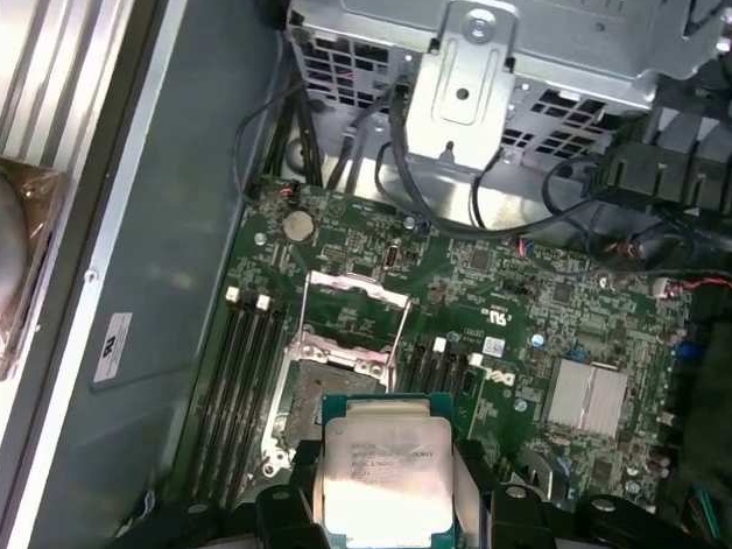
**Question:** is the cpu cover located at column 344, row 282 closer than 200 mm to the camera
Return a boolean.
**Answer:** False

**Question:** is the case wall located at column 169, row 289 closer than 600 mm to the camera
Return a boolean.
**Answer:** True

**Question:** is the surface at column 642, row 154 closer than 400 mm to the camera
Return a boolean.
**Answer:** True

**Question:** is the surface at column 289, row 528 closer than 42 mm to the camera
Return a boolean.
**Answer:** False

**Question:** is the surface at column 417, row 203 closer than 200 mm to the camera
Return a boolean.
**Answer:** False

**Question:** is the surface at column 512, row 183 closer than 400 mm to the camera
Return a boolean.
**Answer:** True

